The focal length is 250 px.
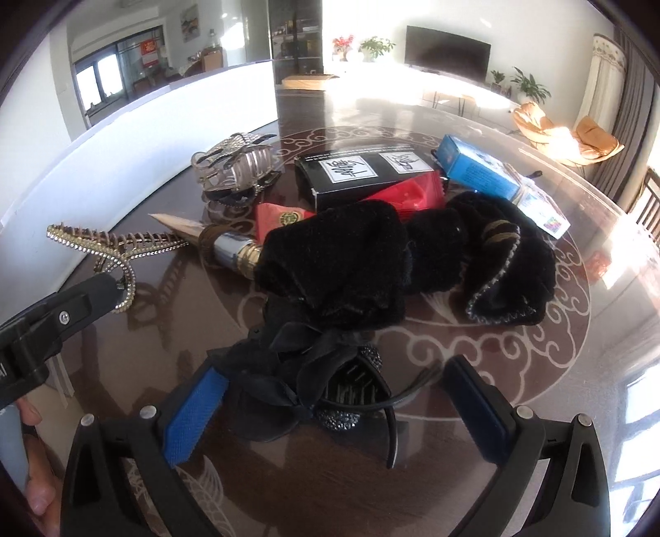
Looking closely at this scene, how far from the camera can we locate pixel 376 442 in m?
0.09

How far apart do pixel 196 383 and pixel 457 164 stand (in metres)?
0.18

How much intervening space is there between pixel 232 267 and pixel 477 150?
18.2cm

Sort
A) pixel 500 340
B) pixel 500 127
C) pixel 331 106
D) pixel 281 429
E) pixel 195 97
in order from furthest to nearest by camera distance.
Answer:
pixel 500 127 → pixel 331 106 → pixel 195 97 → pixel 500 340 → pixel 281 429

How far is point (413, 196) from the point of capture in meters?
0.13

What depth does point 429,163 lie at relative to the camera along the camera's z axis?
15.4cm

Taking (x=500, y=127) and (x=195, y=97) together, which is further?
(x=500, y=127)

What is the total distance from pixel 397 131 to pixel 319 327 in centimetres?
28.8

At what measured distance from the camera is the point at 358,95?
408mm

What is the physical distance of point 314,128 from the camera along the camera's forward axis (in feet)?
0.90

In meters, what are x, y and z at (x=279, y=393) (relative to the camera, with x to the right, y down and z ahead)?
(-0.020, 0.040, 0.084)

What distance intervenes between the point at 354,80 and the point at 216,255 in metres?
3.06

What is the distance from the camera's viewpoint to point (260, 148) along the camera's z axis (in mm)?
161

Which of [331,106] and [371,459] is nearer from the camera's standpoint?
[371,459]

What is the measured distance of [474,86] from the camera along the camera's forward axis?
158.1 centimetres

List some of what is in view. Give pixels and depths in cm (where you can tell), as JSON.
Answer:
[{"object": "dark glass-topped table", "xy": [427, 451]}, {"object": "black box", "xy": [363, 174], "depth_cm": 14.1}, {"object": "blue box", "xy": [482, 174], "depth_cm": 13.4}, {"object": "black bow hair clip", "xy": [314, 384], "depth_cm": 8.4}, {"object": "red packet", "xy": [408, 193], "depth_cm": 13.0}]

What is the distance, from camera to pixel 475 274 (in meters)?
0.11

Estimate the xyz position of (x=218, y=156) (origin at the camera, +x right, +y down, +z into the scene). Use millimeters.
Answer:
(-74, -80, 134)
